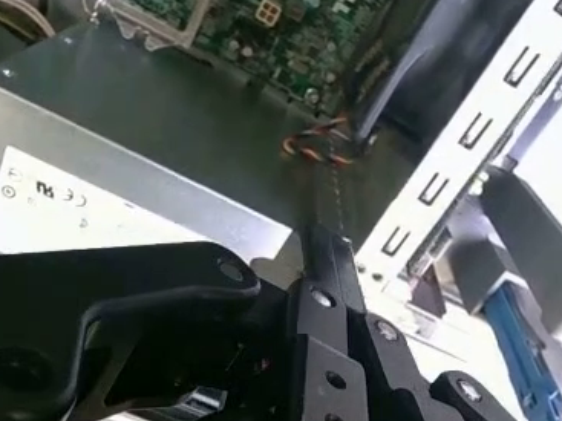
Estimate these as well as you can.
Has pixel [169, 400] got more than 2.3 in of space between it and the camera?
Yep.
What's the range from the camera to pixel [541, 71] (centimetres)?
It's roughly 17.9 cm from the lens.
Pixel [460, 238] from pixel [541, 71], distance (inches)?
It's about 8.7 in.
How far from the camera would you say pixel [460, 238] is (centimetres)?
Roughly 38.8 cm from the viewpoint.
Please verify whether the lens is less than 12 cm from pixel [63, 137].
Nope.
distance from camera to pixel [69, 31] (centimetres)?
Roughly 27.9 cm.
